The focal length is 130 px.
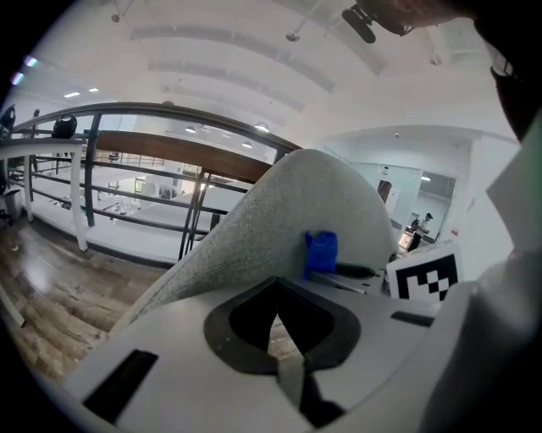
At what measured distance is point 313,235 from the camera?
0.559ft

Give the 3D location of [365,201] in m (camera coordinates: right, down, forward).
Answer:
(0.174, -0.027, 0.213)

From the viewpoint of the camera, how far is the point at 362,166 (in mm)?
3644

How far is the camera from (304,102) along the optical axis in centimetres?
336.9

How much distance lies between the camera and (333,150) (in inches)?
149.05

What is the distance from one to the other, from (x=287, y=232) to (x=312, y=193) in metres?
0.07

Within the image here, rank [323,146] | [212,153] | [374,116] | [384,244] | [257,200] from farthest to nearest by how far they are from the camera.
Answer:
[323,146], [374,116], [384,244], [212,153], [257,200]

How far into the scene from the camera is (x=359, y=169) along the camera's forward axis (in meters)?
3.73

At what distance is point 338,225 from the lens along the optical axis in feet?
0.64

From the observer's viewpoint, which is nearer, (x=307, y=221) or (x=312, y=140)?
(x=307, y=221)

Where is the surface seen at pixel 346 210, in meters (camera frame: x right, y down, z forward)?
(0.123, -0.010, 0.199)

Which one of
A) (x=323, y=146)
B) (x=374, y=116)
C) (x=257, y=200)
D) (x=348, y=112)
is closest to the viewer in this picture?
(x=257, y=200)

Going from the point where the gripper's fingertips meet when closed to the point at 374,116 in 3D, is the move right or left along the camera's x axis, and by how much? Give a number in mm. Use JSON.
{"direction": "right", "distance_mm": 1732}

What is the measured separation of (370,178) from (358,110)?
7.328ft

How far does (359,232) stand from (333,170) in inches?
4.76

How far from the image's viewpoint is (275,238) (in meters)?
0.13

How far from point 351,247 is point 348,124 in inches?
118.25

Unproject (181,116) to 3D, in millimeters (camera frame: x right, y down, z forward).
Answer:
(-525, -574, 533)

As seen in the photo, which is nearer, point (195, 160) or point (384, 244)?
point (195, 160)

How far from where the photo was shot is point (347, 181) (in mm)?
200

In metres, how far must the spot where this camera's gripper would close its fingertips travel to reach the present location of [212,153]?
0.16

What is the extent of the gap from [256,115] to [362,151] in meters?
4.30

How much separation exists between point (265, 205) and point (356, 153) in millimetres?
4647

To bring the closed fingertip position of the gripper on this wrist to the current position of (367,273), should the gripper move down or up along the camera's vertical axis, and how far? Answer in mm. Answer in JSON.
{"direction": "down", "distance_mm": 29}

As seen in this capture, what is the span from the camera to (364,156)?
3404 mm

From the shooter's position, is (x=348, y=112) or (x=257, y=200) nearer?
(x=257, y=200)

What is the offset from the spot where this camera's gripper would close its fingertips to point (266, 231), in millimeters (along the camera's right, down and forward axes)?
(-15, -39, 15)
